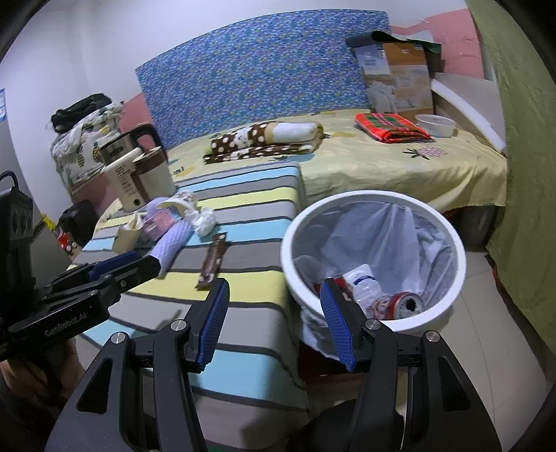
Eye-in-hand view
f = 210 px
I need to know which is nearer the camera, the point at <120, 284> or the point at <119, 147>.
Looks like the point at <120, 284>.

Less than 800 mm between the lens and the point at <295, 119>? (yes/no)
no

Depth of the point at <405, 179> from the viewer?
Approximately 535 mm.

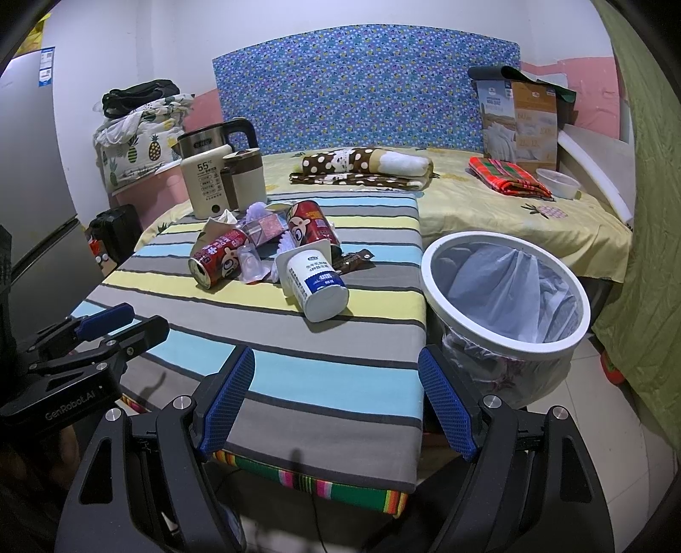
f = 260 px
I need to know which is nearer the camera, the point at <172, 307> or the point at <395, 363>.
Looks like the point at <395, 363>.

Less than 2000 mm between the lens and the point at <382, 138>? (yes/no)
yes

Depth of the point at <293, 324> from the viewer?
Approximately 258 mm.

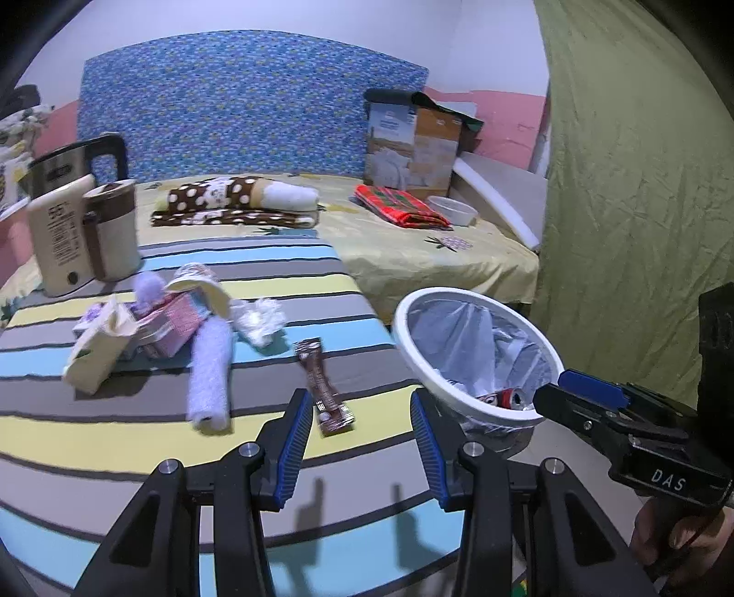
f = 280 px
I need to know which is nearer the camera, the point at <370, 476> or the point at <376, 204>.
Looks like the point at <370, 476>.

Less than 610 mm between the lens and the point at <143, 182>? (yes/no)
no

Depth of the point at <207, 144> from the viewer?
Approximately 1012 mm.

